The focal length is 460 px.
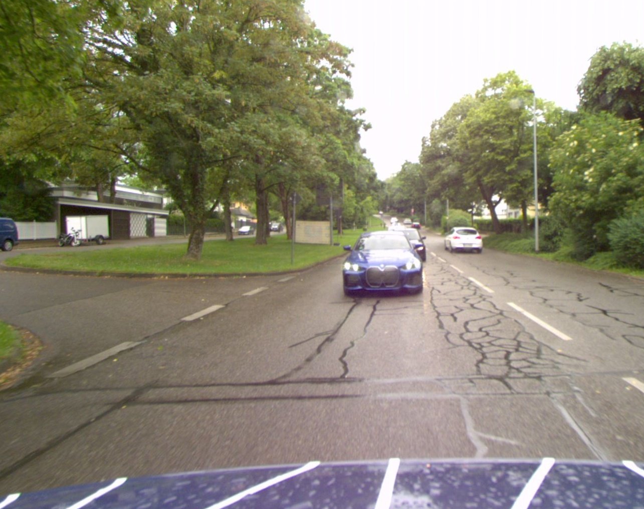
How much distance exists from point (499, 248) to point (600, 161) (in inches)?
567

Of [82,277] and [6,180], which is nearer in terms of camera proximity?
[82,277]

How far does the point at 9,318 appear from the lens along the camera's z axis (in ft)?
30.9

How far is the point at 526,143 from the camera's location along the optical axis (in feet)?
84.4

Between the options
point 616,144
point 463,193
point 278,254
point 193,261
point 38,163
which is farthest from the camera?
point 463,193

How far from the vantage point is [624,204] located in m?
14.1

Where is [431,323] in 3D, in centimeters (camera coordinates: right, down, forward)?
(196, 118, 772)

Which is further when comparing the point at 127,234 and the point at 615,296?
the point at 127,234

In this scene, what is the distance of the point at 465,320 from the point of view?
7.72m

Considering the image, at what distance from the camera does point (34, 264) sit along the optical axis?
56.4 ft

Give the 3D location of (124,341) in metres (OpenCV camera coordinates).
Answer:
(-2.98, 1.35, 7.86)

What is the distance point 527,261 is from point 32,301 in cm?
1708

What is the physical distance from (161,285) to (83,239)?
75.6 feet

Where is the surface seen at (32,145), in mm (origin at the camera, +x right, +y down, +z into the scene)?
(-10295, -4071, 18560)

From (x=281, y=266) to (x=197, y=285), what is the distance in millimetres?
5420

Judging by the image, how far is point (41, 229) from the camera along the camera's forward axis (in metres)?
37.2

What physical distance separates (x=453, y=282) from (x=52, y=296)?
32.6ft

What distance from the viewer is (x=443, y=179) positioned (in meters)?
34.4

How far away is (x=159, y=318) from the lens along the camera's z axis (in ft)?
31.3

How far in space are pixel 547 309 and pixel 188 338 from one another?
6.45 m

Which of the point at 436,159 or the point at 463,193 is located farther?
the point at 463,193

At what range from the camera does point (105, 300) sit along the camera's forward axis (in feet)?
37.9

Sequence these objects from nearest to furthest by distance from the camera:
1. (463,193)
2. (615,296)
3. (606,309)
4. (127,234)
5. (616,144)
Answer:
(606,309) < (615,296) < (616,144) < (463,193) < (127,234)
